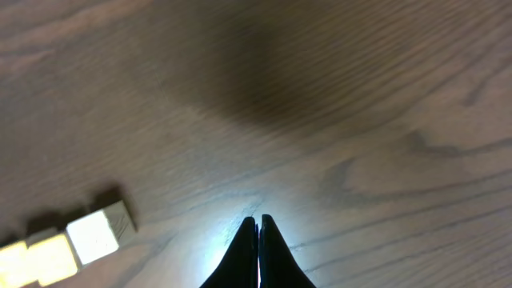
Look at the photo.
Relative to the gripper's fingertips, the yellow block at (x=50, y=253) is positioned 14.7 centimetres to the left, 7.8 centimetres down and 6.3 centimetres forward.
